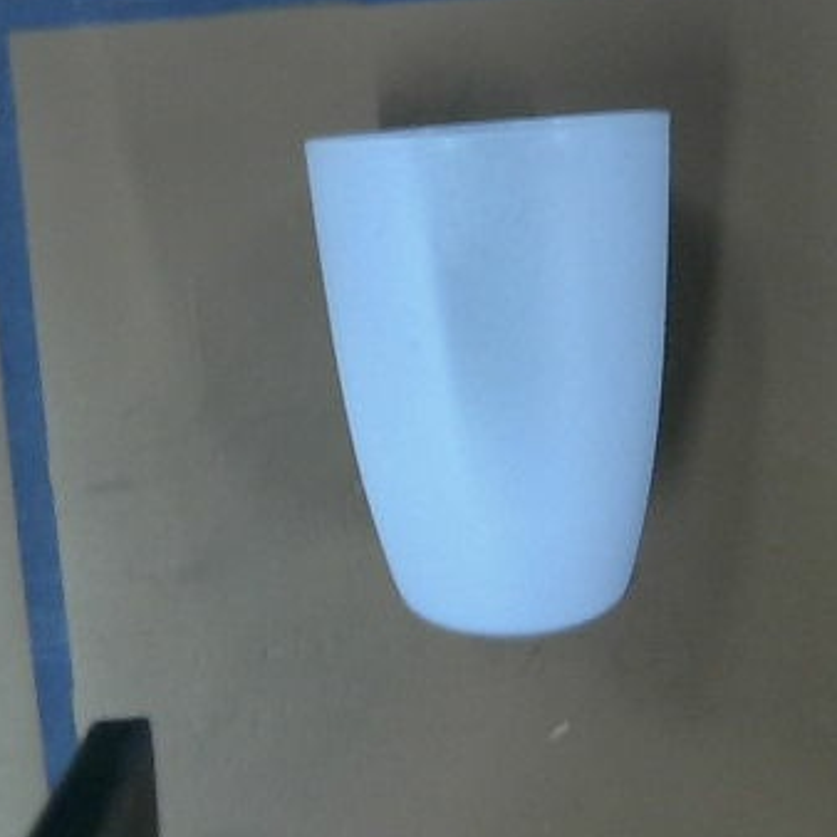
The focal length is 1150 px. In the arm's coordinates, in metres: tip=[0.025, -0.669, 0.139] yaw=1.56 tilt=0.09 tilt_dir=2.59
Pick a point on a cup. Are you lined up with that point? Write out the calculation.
Cup: pixel (496, 248)
Going straight down, the gripper lands at: (454, 592)
Offset right in the image ≈ 0.009 m
Offset up in the image ≈ 0.071 m
Image right, in the arm's axes = (cos(yaw), sin(yaw)) = (cos(1.56), sin(1.56)) = (0.011, 1.000)
Image up, in the arm's axes = (-sin(yaw), cos(yaw)) = (-1.000, 0.011)
Move = offset right · image right + offset up · image up = 0.009 · (0.011, 1.000) + 0.071 · (-1.000, 0.011) = (-0.071, 0.010) m
Target = tip + move = (0.025, -0.669) + (-0.071, 0.010) = (-0.046, -0.659) m
Distance to move = √((-0.071)² + 0.010²) = 0.072 m
Lined up (within 0.02 m)? 0.072 ≥ 0.02, so no
